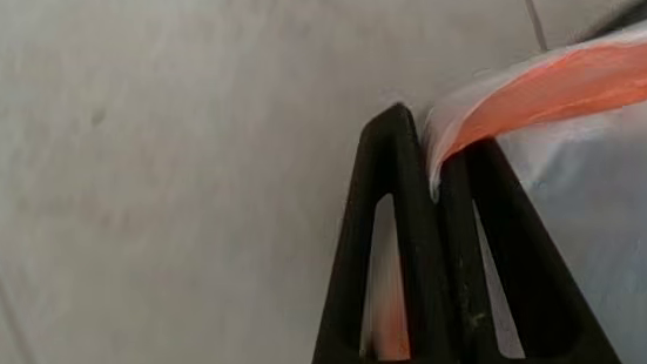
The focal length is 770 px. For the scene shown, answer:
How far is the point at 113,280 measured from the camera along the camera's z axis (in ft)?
1.307

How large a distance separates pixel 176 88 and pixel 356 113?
9.3 cm

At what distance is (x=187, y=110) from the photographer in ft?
1.289

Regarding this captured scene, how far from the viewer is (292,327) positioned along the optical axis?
0.405 metres

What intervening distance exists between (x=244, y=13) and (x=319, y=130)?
72 millimetres

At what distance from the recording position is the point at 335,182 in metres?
0.400

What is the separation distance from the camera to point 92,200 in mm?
394

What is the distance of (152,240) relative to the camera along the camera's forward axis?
0.398m

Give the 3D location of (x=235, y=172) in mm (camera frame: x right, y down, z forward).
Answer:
(-45, -5, 397)

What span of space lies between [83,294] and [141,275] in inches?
1.20

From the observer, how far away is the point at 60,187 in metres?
0.393

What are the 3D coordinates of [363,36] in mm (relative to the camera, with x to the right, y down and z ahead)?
(21, -76, 395)

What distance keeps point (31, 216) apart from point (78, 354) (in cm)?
7.5

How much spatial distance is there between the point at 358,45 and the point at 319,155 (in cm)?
6.1

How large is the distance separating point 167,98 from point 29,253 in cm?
10.5

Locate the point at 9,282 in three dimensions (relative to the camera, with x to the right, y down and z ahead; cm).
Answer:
(-15.9, 5.1, 39.4)

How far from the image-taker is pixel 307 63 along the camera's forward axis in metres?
0.395

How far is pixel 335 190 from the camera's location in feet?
1.312
